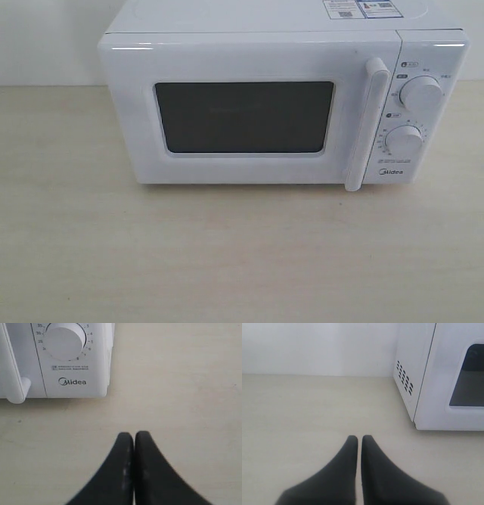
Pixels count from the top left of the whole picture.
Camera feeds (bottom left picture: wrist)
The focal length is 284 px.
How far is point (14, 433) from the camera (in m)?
0.361
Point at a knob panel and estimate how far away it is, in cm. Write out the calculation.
Pixel: (66, 339)
Edges: (45, 335), (84, 344)
Apparent size = sqrt((84 - 45)**2 + (344 - 335)**2) = 40 px
Actual size ~ 4.5 cm
Distance = focal length * actual size / apparent size = 284 * 4.5 / 40 = 31.9 cm
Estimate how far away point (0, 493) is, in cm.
29.3
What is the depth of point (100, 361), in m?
0.355
